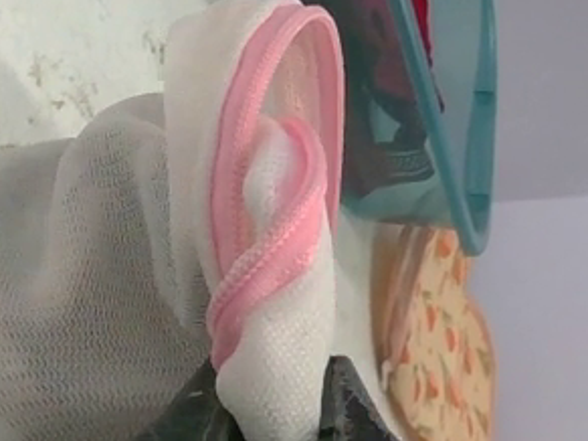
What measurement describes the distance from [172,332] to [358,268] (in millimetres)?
446

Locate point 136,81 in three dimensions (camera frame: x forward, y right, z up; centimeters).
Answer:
(33.5, -5.9, 5.2)

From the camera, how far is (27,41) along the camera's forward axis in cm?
27.3

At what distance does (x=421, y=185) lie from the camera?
49.8 centimetres

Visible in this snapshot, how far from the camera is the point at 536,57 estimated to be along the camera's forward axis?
82.6 cm

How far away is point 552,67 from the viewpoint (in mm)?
832

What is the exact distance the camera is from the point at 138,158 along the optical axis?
0.533 ft

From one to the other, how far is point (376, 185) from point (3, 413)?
0.39 metres

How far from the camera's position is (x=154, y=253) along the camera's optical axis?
0.510 feet

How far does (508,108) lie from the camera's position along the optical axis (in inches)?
35.15

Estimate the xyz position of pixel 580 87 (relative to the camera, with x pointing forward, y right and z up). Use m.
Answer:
(0.848, 0.279, 0.128)

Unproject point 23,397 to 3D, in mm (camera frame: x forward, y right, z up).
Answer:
(152, -47, -31)

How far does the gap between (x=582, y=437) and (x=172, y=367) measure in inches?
30.43

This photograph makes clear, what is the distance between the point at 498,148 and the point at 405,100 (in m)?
0.54

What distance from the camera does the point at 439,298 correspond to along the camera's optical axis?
0.70 m

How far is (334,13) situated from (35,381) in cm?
30.2

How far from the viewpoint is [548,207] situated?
100.1 centimetres

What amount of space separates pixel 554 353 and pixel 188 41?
82.9 cm
